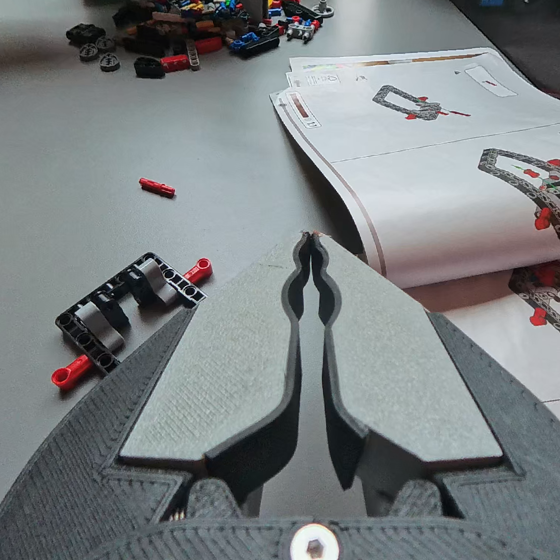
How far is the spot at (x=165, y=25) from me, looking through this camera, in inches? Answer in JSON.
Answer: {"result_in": 15.1}
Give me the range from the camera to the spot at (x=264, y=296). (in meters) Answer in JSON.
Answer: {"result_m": 0.101}
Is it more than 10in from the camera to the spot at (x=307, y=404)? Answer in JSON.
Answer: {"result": false}
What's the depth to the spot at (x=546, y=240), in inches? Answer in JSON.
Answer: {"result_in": 7.2}
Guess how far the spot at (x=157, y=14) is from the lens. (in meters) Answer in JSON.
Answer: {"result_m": 0.381}
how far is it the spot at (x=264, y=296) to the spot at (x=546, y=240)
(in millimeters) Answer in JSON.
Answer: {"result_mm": 156}
